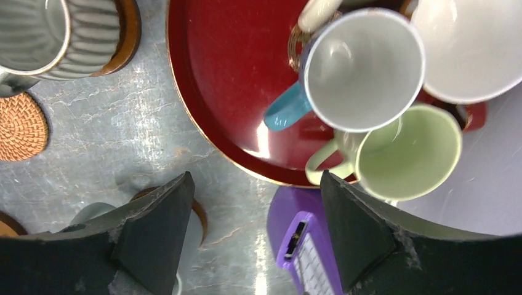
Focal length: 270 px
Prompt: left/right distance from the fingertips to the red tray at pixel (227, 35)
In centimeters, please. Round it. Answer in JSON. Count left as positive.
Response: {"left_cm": 3}

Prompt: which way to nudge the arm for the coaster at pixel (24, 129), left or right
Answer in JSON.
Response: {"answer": "left"}

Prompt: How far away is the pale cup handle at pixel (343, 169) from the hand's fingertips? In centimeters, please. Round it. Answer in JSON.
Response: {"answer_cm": 11}

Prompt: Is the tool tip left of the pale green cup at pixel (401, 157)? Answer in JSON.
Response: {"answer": true}

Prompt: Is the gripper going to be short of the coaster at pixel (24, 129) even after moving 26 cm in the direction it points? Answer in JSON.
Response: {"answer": false}

